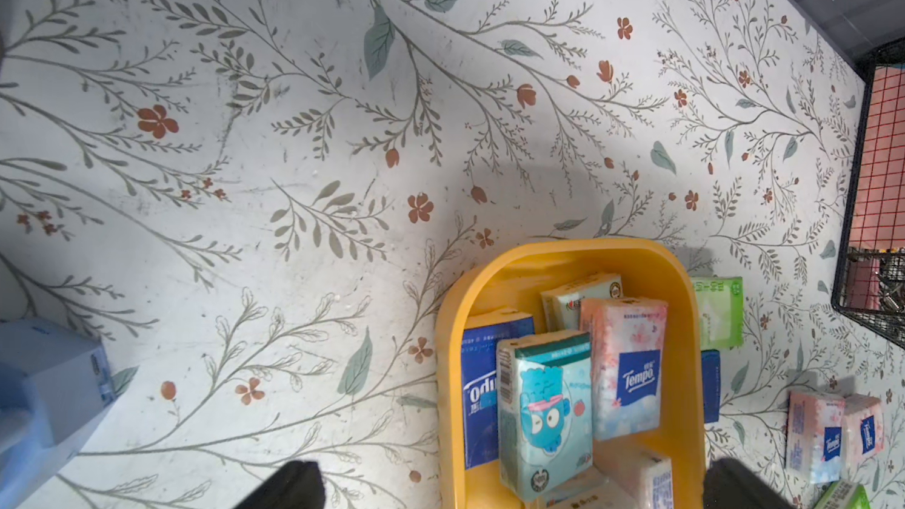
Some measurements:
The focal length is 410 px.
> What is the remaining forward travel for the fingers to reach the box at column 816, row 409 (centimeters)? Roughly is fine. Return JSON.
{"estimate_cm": 21}
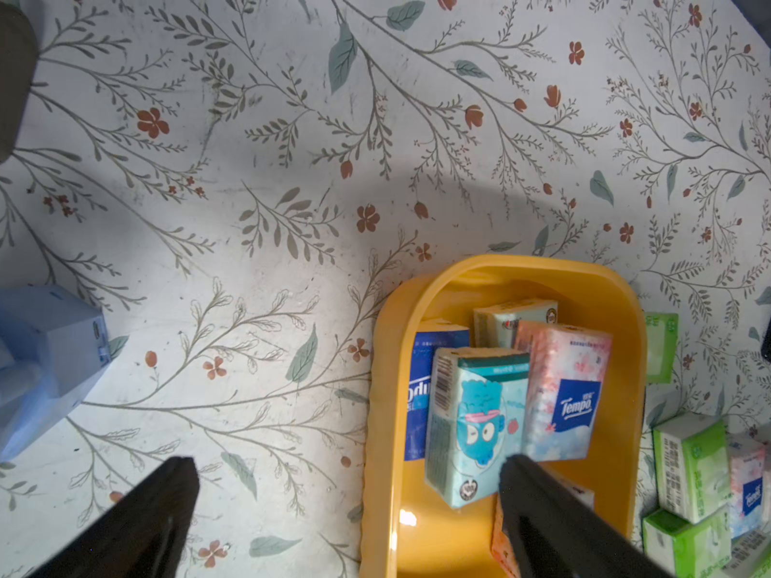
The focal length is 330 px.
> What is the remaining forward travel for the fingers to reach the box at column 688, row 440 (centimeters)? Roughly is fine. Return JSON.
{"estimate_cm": 13}
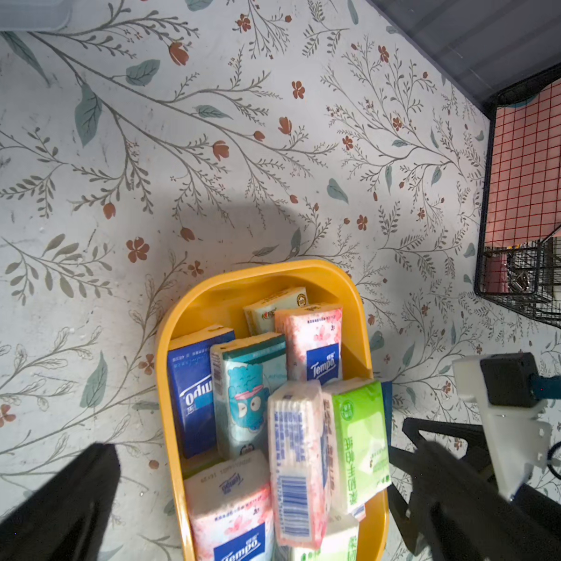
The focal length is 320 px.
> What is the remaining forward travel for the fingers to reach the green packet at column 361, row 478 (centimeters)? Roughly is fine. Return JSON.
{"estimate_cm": 7}
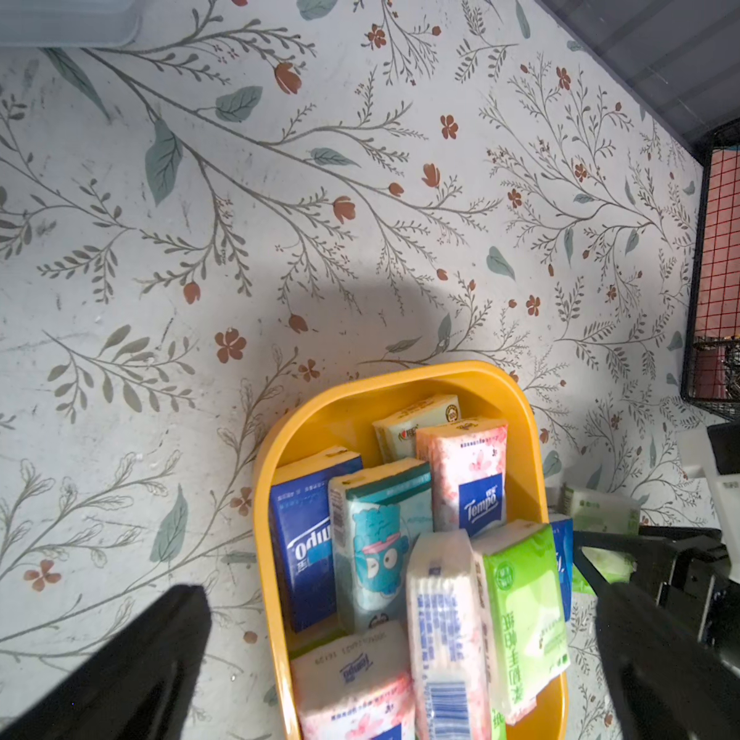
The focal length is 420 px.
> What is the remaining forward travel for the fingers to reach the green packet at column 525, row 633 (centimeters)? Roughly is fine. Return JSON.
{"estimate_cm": 6}
